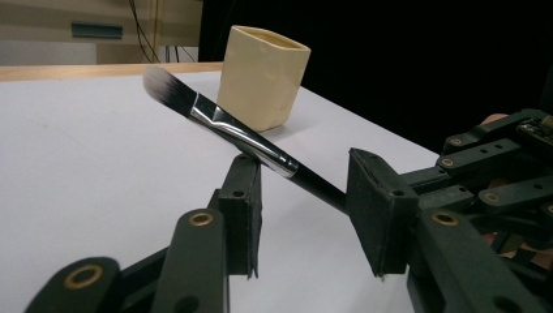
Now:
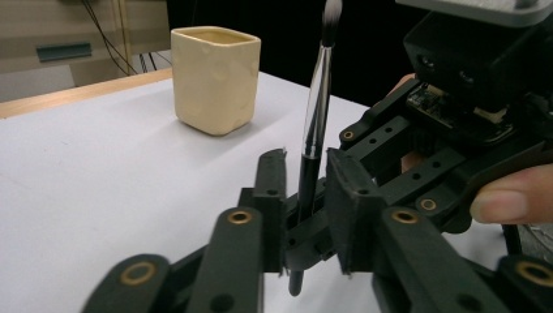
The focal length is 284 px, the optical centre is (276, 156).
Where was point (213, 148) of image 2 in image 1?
hidden
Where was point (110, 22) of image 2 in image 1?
[145, 11]
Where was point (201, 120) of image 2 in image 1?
[242, 114]
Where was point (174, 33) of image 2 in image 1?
[234, 28]
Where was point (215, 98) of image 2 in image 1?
[261, 95]
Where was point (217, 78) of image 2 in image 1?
[267, 77]
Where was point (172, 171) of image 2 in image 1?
[212, 155]
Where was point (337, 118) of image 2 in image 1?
[362, 136]
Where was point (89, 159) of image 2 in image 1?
[136, 130]
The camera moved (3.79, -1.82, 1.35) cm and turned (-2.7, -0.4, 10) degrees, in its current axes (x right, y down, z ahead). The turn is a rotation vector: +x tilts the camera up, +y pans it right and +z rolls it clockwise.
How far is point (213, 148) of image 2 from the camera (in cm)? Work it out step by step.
In image 1: hidden, so can't triangulate
Estimated depth ≈ 32.2 cm
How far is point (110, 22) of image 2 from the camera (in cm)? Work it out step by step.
In image 1: (145, 11)
Lens distortion: small
Corrected for the turn = (145, 11) rotated by (2.7, 0.4, -10) degrees = (120, 20)
Parallax in x = 120 - 110 = 10 px
Pixels from centre = 120 - 276 = -156 px
Depth = (focal length × move right - pixels from centre × move ahead) / parallax = (284 × 3.79 - (-156) × 1.35) / 10 = (1076.36 - (-210.6)) / 10 = 1286.96 / 10 = 128.7 cm
